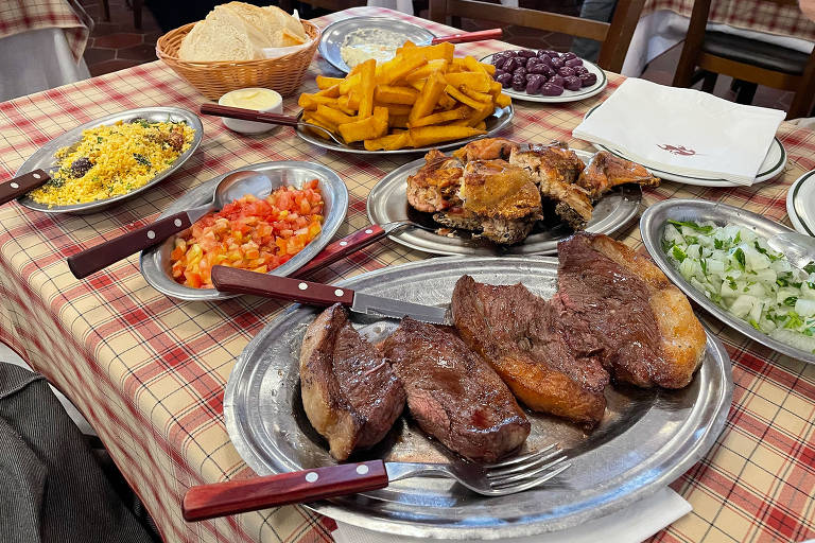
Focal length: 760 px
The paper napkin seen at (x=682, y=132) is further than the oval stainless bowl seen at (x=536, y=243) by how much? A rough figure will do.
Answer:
14 centimetres
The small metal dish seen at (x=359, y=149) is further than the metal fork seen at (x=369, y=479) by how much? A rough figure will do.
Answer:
34 centimetres
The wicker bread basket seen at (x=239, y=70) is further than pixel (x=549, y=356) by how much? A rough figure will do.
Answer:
31 centimetres
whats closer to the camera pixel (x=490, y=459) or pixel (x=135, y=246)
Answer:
pixel (x=490, y=459)
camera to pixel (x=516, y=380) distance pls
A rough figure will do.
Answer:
52 centimetres
